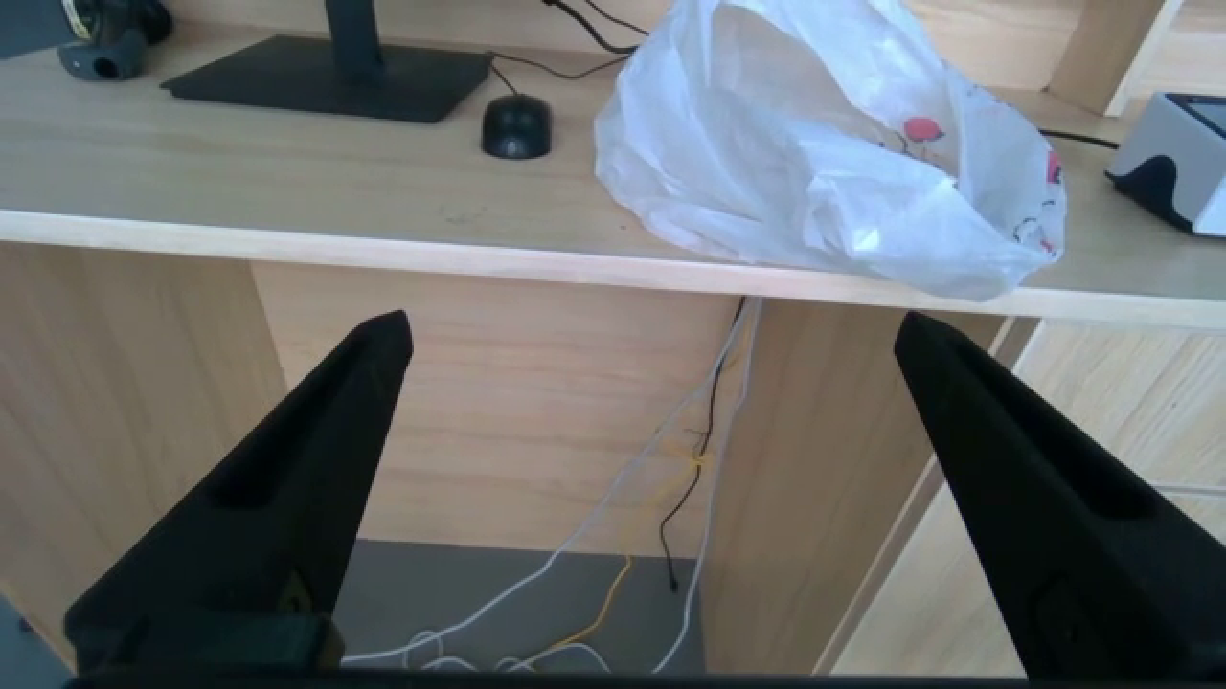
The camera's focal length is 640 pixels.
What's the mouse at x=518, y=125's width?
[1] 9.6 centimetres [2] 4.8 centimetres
2
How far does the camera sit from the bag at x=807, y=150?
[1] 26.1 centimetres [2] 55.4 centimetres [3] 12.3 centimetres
1
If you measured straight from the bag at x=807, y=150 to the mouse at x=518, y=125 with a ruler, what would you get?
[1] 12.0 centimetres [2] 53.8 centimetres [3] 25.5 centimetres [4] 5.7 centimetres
3
